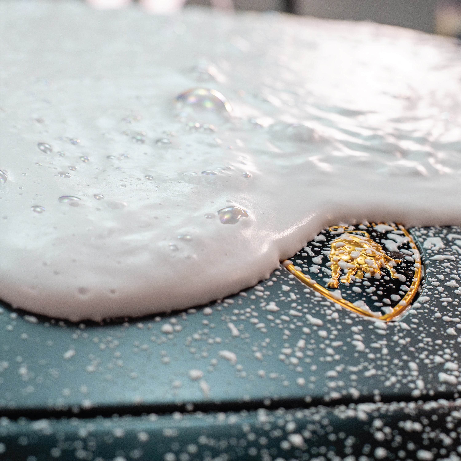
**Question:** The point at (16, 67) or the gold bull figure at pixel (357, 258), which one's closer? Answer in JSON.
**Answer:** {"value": "gold bull figure at pixel (357, 258)"}

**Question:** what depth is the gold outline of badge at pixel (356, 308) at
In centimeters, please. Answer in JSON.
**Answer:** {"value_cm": 29.6}

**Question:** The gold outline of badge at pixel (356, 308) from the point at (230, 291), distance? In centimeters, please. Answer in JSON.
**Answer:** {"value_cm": 5.4}

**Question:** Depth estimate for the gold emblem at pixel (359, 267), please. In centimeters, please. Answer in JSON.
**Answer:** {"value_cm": 31.5}

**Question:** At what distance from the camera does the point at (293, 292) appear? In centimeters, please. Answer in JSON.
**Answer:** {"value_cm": 30.0}

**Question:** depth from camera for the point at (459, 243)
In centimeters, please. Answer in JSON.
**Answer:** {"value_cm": 33.6}

